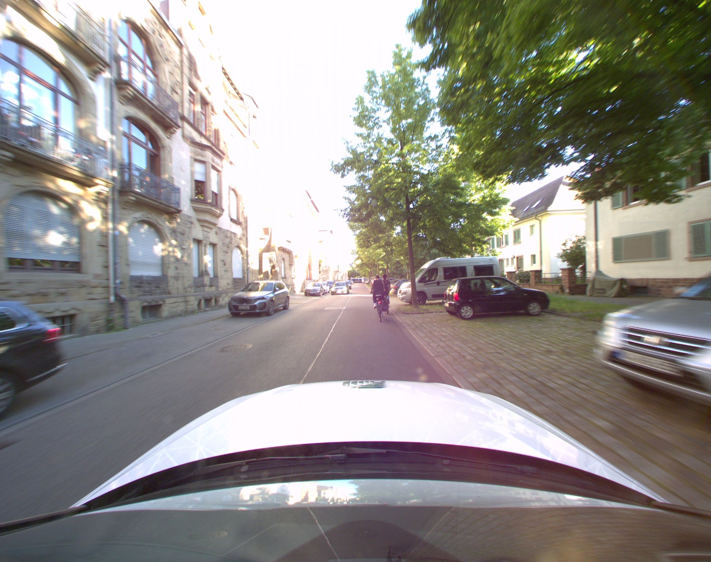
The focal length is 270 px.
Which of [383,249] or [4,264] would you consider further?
[383,249]

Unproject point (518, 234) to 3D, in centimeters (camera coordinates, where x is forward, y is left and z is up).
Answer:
(2681, -1587, 444)

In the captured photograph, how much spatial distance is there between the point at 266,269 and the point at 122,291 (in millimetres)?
14347

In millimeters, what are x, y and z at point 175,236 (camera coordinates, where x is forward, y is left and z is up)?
(11730, 8141, 1871)

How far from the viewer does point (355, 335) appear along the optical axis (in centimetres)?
739

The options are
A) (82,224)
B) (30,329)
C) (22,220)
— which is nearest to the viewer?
(30,329)

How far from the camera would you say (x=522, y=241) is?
26.1 meters

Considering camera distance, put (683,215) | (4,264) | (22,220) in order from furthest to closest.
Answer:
1. (683,215)
2. (22,220)
3. (4,264)

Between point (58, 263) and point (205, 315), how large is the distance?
529cm

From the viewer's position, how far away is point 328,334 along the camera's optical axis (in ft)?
24.4

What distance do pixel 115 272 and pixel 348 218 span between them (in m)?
8.25

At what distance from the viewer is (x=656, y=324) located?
8.85 feet

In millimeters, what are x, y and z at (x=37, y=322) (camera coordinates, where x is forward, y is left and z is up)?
(3645, 4424, -581)

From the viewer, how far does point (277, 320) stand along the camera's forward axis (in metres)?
10.6

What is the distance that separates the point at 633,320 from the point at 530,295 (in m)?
6.78

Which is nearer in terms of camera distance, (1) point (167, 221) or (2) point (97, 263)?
(2) point (97, 263)

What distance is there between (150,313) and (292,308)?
6.68 metres

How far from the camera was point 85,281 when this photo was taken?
25.6ft

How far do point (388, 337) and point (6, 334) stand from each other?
20.8 ft

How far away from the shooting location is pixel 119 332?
8317 mm

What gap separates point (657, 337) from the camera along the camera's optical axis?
259 cm

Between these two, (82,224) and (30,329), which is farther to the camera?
(82,224)

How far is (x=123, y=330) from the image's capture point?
864 centimetres
